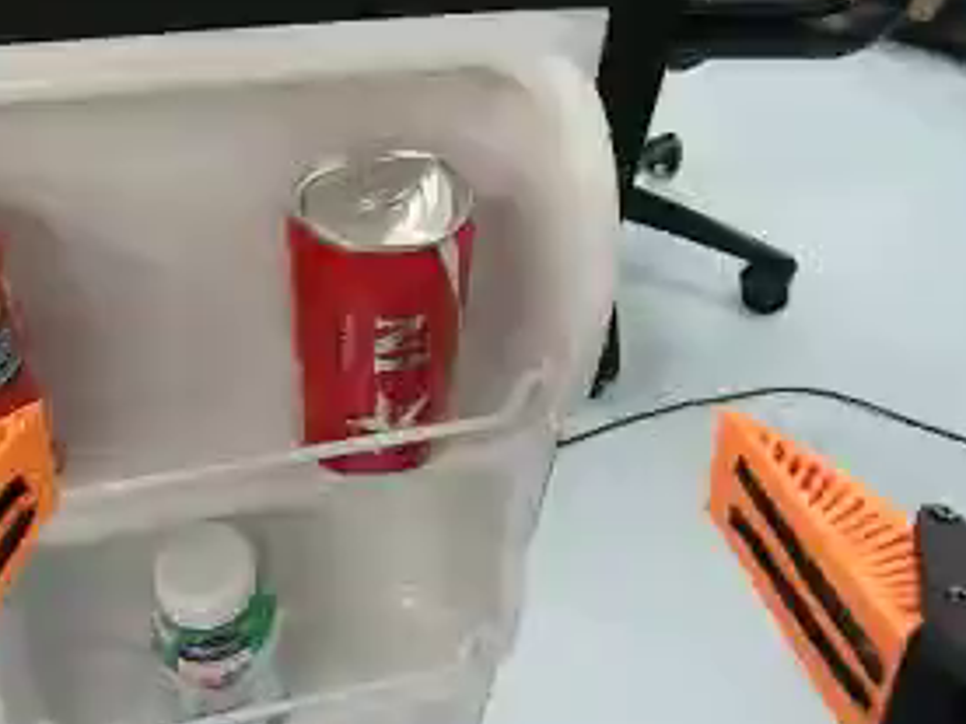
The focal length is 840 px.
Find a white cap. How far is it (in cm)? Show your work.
Pixel: (201, 568)
Edge pixels: (155, 577), (257, 577)
Apparent size = 257 - 155 = 102 px
Physical size ~ 4.0 cm
Distance = focal length * physical size / apparent size = 840 * 4.0 / 102 = 32.9 cm
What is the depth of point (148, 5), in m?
0.23
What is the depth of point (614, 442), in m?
1.12
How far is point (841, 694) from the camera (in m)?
0.13
